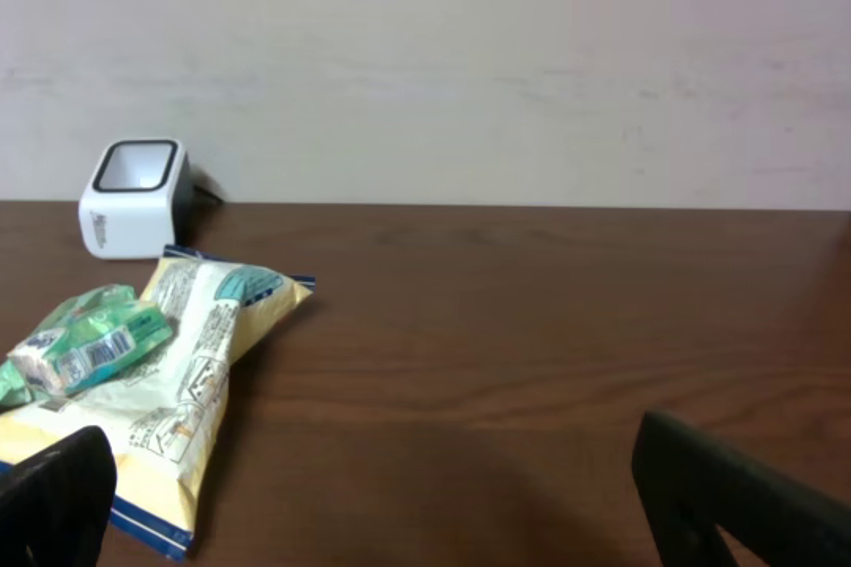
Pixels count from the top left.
Query: Determine the physical width of the scanner @ <133, 192>.
Result: 98 mm
Query: Need the closer of the bag @ <178, 392> and the scanner @ <133, 192> to the camera.
Result: The bag
Query: The packet @ <84, 350> — depth?
Result: 287 mm
